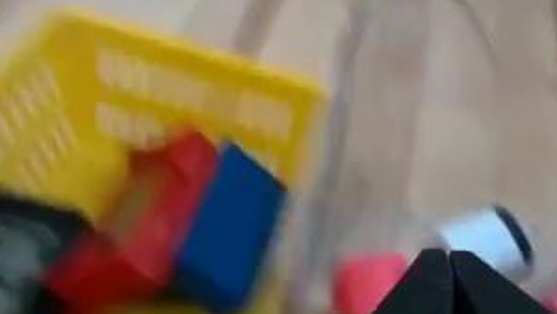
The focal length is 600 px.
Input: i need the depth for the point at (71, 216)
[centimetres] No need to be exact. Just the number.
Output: 21
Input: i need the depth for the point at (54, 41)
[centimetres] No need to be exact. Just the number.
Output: 24
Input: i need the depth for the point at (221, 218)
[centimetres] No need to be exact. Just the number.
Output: 21
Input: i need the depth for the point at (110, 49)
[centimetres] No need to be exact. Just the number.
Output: 24
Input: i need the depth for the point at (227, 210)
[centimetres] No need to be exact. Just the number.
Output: 22
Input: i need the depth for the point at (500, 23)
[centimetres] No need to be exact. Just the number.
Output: 40
